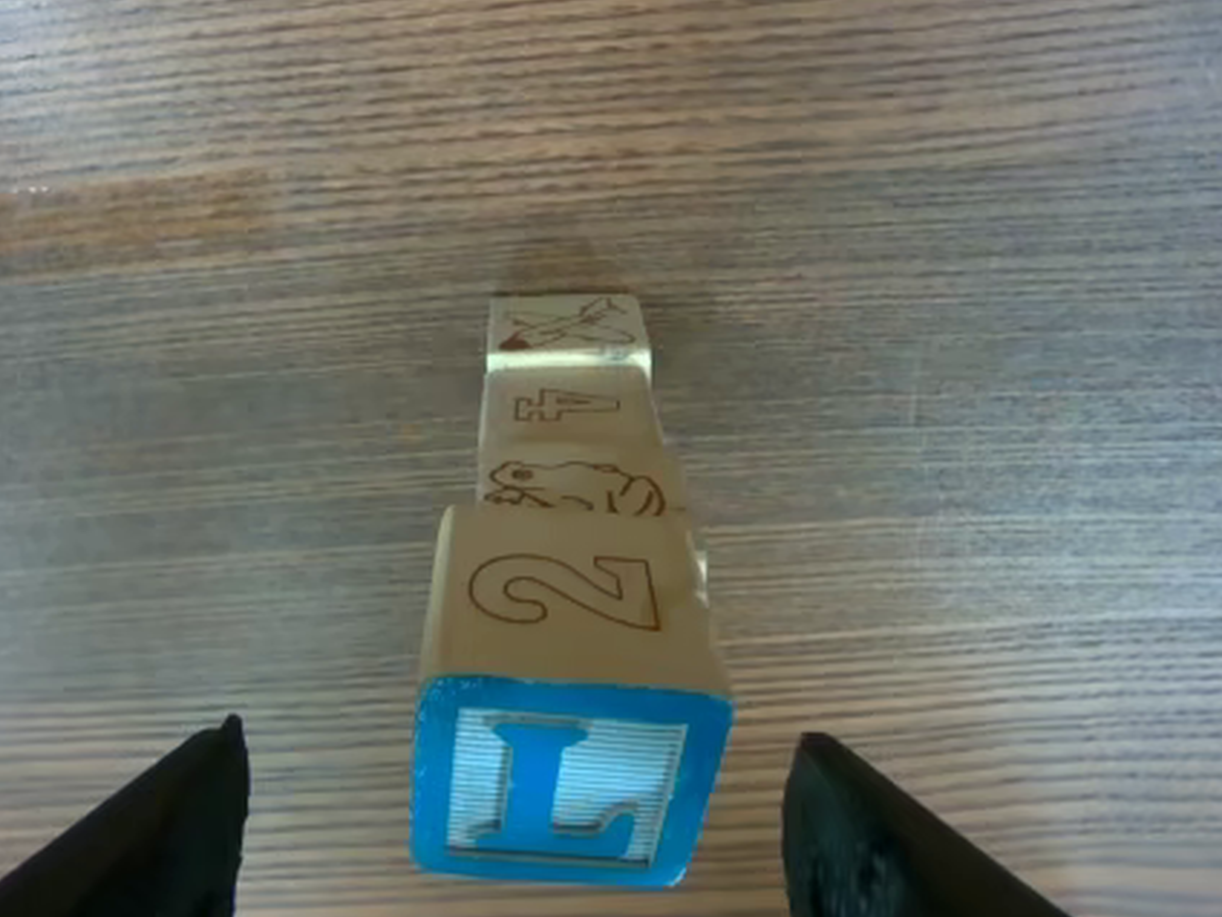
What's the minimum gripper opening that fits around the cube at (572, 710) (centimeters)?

~3.0 cm

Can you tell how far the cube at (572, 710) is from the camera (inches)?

~3.6 in

